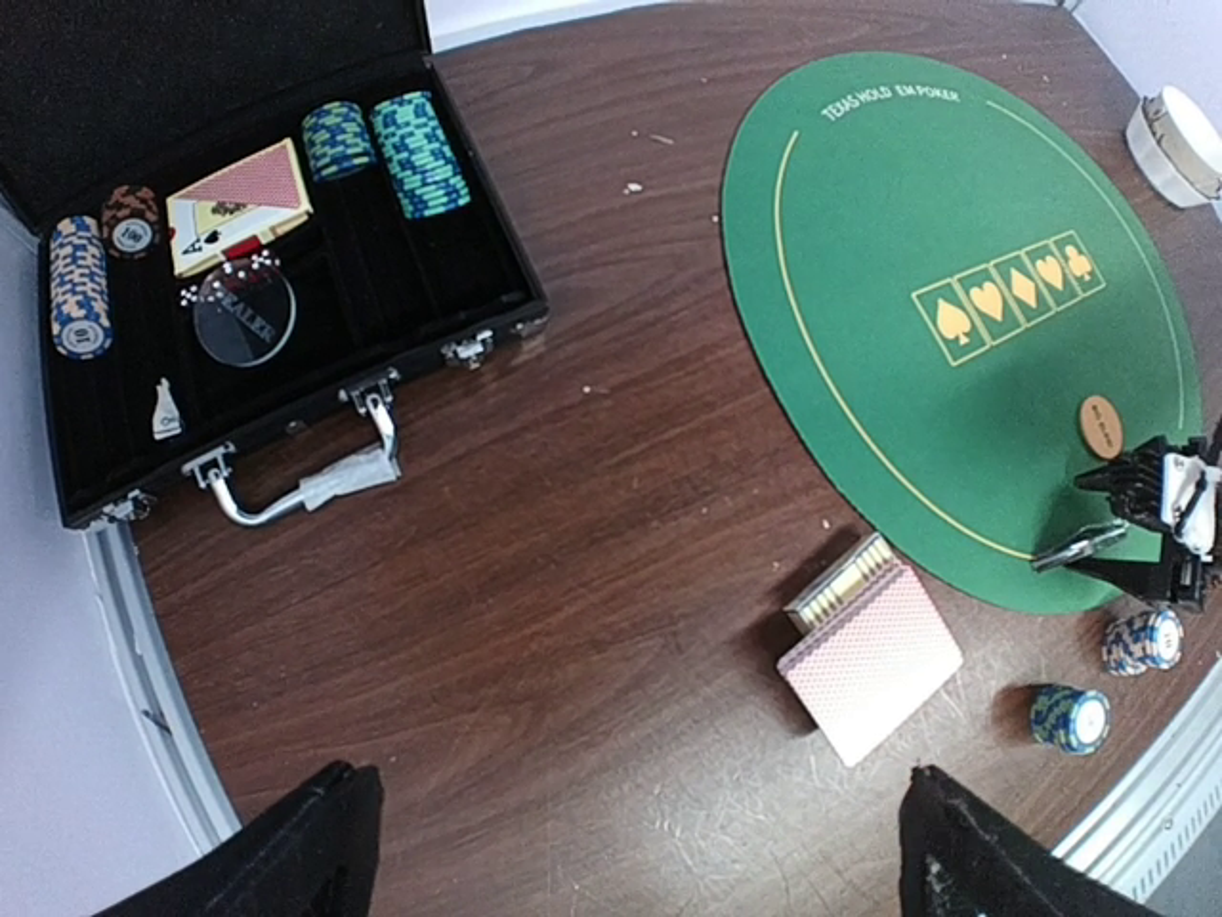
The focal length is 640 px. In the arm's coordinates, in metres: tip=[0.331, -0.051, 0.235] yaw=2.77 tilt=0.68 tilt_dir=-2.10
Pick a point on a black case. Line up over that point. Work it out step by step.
Black case: at (396, 285)
Going straight down, the gripper lands at: (576, 691)
Offset right in the picture ~ -0.107 m
Offset up in the picture ~ 0.212 m
Picture right, in the arm's axes = (cos(yaw), sin(yaw)) = (cos(2.77), sin(2.77)) = (-0.932, 0.363)
Picture up, in the arm's axes = (-sin(yaw), cos(yaw)) = (-0.363, -0.932)
Move = offset right * picture right + offset up * picture up = -0.107 * (-0.932, 0.363) + 0.212 * (-0.363, -0.932) = (0.023, -0.236) m
Goal = tip + move = (0.331, -0.051) + (0.023, -0.236) = (0.354, -0.287) m
Distance to move = sqrt(0.023**2 + (-0.236)**2) = 0.237 m
Lined up before moving (within 0.02 m)? 0.237 >= 0.02, so no
